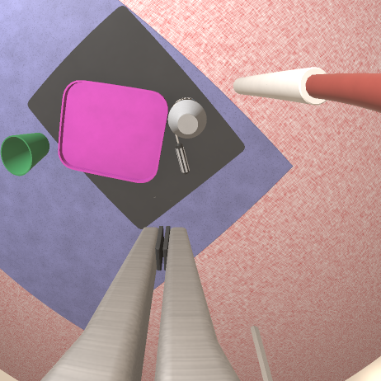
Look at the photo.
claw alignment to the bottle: 11 mm to the right, 16 mm up.
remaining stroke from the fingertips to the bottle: 287 mm.
